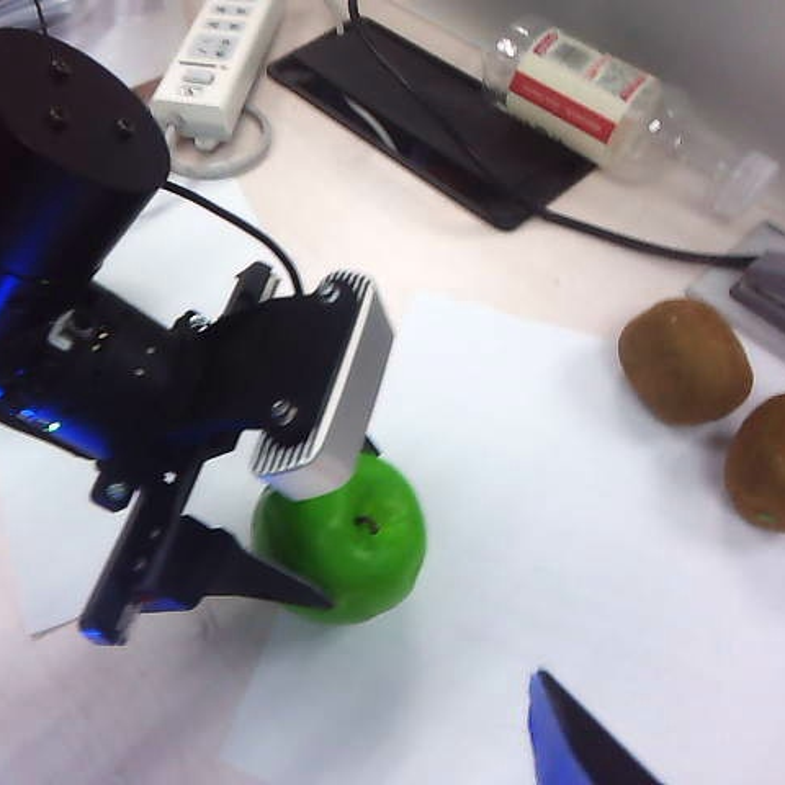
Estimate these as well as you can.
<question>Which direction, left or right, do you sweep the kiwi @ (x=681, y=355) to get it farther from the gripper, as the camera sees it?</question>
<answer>Right.</answer>
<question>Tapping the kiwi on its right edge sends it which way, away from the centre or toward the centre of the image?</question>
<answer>Toward the centre.</answer>
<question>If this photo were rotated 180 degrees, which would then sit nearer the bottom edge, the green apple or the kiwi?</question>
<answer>The kiwi.</answer>
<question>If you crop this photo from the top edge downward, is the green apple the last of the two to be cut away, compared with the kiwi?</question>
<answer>Yes.</answer>
